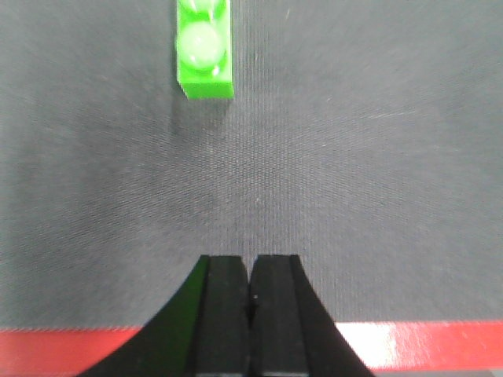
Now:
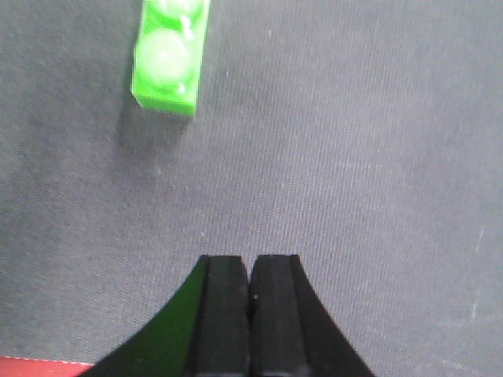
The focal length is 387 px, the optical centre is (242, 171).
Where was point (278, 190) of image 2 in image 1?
[320, 150]
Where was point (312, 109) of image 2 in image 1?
[339, 72]
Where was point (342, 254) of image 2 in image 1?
[393, 200]
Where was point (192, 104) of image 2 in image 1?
[230, 83]
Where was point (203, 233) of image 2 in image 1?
[258, 199]
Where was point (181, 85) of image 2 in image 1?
[216, 66]
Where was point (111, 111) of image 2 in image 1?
[164, 107]
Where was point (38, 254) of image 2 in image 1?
[123, 236]
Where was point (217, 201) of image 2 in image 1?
[266, 168]
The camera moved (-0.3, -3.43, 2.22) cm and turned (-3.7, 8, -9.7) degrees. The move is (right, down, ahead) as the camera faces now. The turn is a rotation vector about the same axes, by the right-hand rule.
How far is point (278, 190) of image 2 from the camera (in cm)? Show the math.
Match in image 1: (320, 150)
Lens distortion: small
With the camera's turn undone = (320, 150) rotated by (3.7, -8, 9.7) degrees = (270, 134)
Disparity in y = 134 - 190 = -56 px
Pixels from centre = 134 - 171 = -37 px
Depth = (focal length * move down - pixels from centre * move ahead) / disparity = (387 * (-3.43) - (-37) * 2.22) / (-56) = (-1327.41 - (-82.14)) / (-56) = -1245.27 / (-56) = 22.2 cm
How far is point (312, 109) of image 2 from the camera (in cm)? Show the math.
Match in image 1: (339, 72)
Lens distortion: small
With the camera's turn undone = (339, 72) rotated by (3.7, -8, 9.7) degrees = (302, 61)
Disparity in y = 61 - 109 = -48 px
Pixels from centre = 61 - 171 = -110 px
Depth = (focal length * move down - pixels from centre * move ahead) / disparity = (387 * (-3.43) - (-110) * 2.22) / (-48) = (-1327.41 - (-244.2)) / (-48) = -1083.21 / (-48) = 22.6 cm
